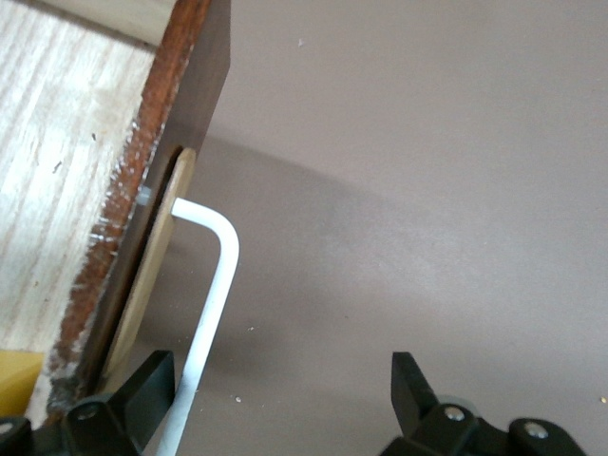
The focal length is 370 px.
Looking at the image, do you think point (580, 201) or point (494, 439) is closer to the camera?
point (494, 439)

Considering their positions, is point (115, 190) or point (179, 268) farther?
point (179, 268)

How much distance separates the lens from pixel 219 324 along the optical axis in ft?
0.92

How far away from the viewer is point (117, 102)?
17.1 cm

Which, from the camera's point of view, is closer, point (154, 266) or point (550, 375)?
point (154, 266)

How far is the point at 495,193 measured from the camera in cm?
31.8

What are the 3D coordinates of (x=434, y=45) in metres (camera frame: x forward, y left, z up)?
(0.321, -0.112, 0.164)

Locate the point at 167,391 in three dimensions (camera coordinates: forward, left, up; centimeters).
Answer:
(14.2, 5.4, -6.2)

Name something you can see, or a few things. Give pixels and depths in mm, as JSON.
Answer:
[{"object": "yellow block", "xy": [17, 376], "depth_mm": 142}, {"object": "handle bar", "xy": [215, 285], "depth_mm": 145}]

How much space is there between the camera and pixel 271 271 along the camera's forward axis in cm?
28.9

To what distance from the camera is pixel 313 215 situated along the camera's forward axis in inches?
11.68

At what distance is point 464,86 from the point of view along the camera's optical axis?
32.2 cm

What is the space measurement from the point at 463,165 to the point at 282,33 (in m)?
0.19

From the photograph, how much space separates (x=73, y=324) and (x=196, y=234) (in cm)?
18.6

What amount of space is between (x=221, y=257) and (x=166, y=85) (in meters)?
0.07

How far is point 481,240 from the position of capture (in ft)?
1.03

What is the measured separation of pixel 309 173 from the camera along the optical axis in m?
0.30

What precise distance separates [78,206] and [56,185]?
0.01 metres
